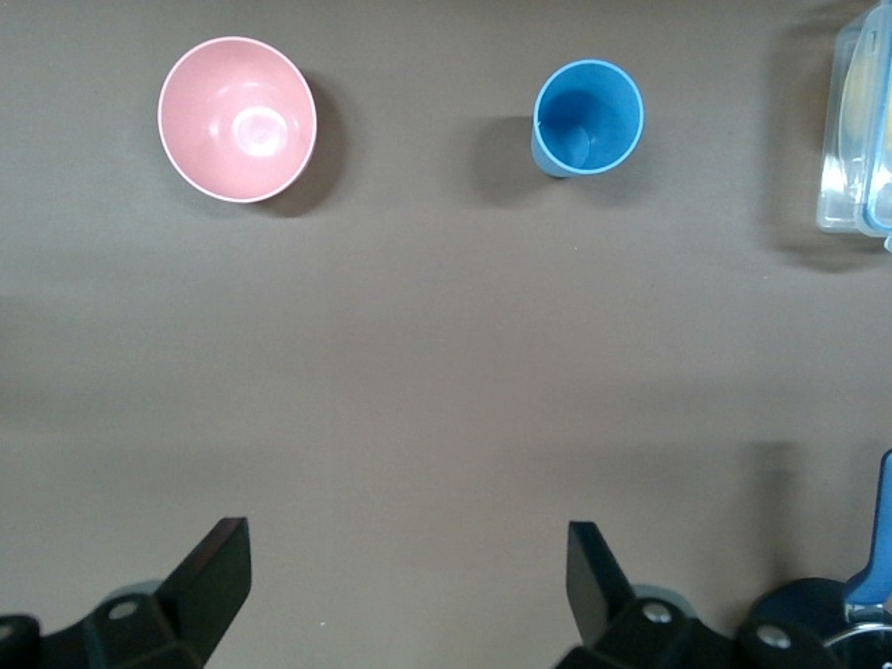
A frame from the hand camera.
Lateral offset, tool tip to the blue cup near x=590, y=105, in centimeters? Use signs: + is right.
13.6
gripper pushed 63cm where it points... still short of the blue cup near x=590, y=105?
Nope.
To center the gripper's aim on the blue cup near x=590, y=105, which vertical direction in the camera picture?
up
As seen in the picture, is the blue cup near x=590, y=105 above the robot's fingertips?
Yep.
